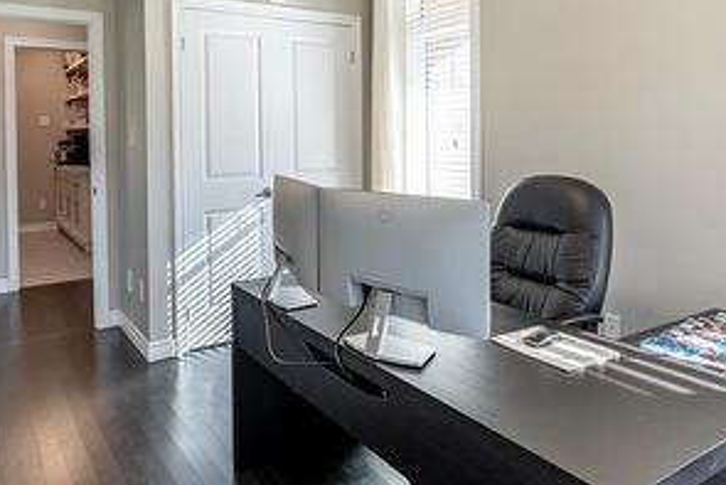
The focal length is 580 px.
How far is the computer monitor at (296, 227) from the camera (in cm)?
167.2
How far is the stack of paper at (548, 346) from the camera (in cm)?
151.9
